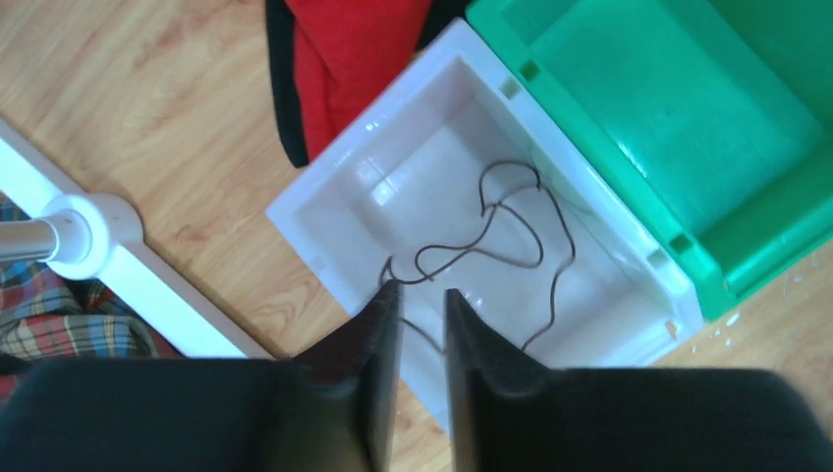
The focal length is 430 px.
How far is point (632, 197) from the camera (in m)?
0.163
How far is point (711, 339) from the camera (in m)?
0.237
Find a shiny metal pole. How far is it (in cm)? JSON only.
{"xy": [27, 236], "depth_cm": 24.0}
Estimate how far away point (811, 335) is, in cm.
22.8
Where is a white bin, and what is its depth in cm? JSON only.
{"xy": [383, 201], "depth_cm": 26.1}
